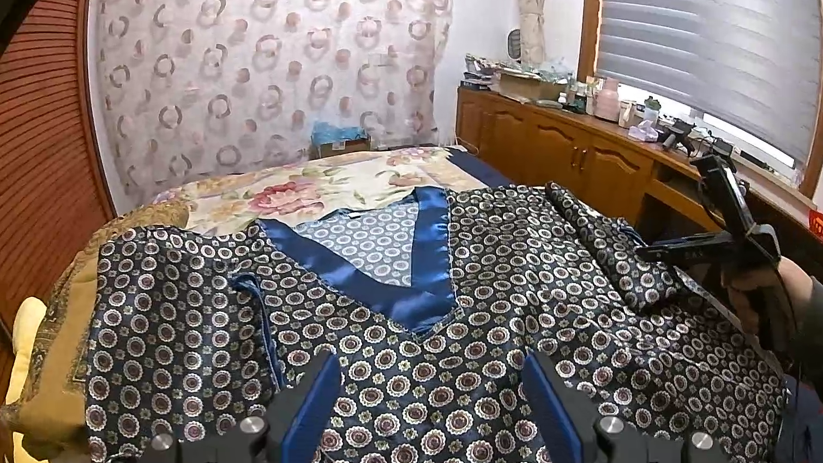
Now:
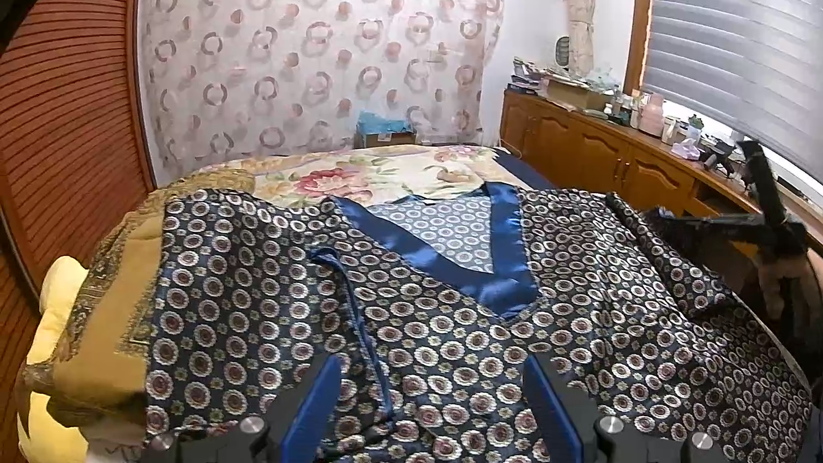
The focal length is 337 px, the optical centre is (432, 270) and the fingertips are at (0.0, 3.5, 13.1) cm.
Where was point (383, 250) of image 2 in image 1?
[302, 271]
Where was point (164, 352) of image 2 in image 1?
[98, 388]
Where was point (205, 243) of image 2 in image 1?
[132, 282]
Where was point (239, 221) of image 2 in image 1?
[163, 256]
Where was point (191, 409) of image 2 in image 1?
[124, 438]
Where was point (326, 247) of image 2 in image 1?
[246, 274]
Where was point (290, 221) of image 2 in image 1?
[217, 249]
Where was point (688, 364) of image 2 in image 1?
[627, 367]
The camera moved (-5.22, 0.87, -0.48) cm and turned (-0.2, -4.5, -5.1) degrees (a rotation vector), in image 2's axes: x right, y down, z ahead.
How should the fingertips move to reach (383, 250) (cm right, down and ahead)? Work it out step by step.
Match in image 1: (302, 271)
Lens distortion: too large to triangulate
Depth by eye ≈ 31.3 cm
Right of the camera = (x - centre x) * depth / focal length = (383 - 432) * 31.3 / 337 = -4.6 cm
Down from the camera = (y - centre y) * depth / focal length = (250 - 270) * 31.3 / 337 = -1.9 cm
From the fingertips = (right, down, depth) - fingertips = (-4.6, -1.9, 31.3) - (0.0, 3.5, 13.1) = (-4.6, -5.4, 18.2) cm
Between the fingers? no
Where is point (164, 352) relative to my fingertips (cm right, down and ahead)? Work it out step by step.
Match in image 1: (98, 388)
Lens distortion: too large to triangulate
Depth by eye ≈ 13.7 cm
Right of the camera ≈ -14.7 cm
Down from the camera ≈ 4.5 cm
From the fingertips = (right, down, depth) - fingertips = (-14.7, 4.5, 13.7) - (0.0, 3.5, 13.1) = (-14.7, 1.0, 0.6) cm
Between the fingers? no
